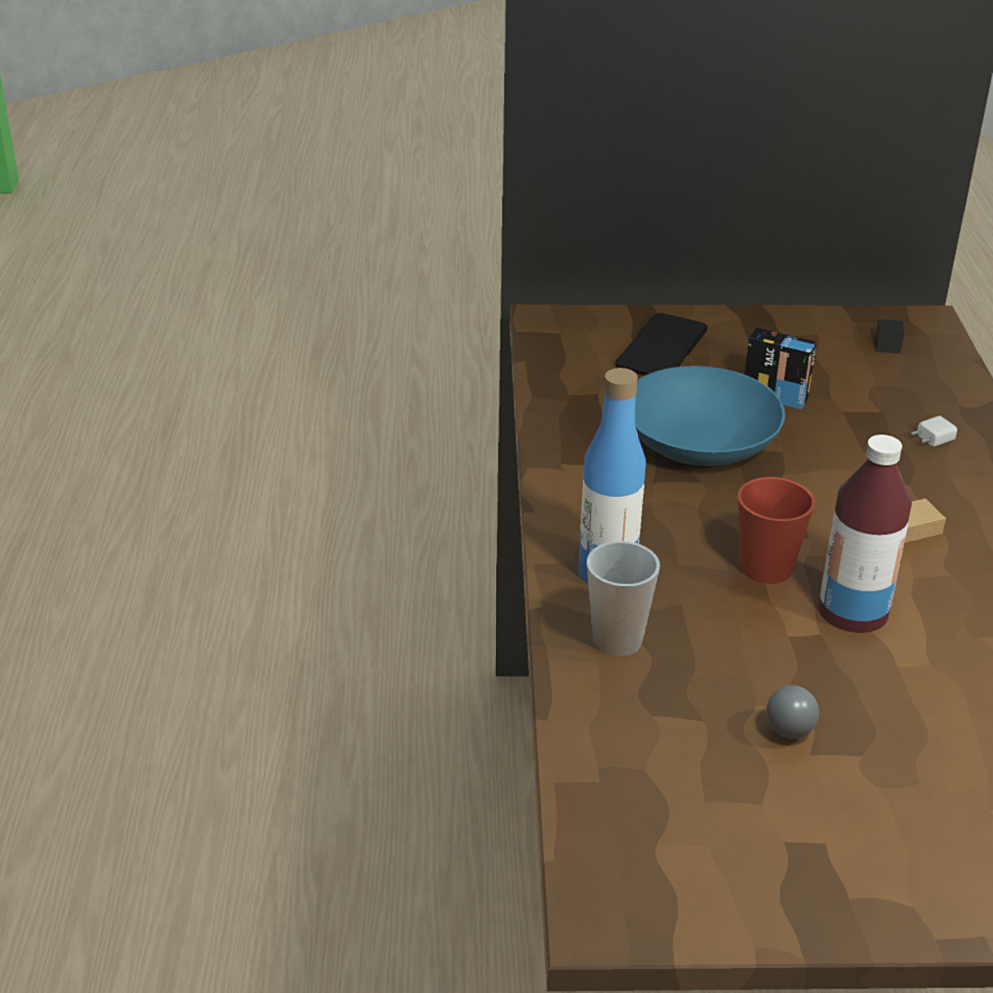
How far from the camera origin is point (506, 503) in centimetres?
229.9

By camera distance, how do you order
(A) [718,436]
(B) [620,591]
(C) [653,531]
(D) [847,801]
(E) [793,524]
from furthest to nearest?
(A) [718,436]
(C) [653,531]
(E) [793,524]
(B) [620,591]
(D) [847,801]

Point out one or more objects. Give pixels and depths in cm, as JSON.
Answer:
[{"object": "charger", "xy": [935, 431], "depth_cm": 176.2}, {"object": "bottle", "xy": [866, 541], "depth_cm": 143.6}]

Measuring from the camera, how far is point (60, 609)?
2.624 meters

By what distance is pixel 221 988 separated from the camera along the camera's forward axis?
1.998 m

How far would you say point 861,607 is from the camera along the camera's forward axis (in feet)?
4.855

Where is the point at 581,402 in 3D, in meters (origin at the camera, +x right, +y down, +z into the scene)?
(0.102, -0.112, 1.839)

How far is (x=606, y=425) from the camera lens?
145.7cm

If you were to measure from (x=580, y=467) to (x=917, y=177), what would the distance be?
2.164ft

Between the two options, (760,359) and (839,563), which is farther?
(760,359)

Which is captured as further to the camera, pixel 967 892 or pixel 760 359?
pixel 760 359

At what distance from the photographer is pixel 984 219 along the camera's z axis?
12.947ft

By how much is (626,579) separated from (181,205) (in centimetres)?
278.1

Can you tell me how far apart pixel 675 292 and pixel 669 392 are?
0.330 metres

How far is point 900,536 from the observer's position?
1442 millimetres

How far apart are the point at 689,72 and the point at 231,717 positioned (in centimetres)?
119.9

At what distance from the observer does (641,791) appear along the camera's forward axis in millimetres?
1321

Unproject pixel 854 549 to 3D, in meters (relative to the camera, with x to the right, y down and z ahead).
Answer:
(0.337, 0.050, 1.446)
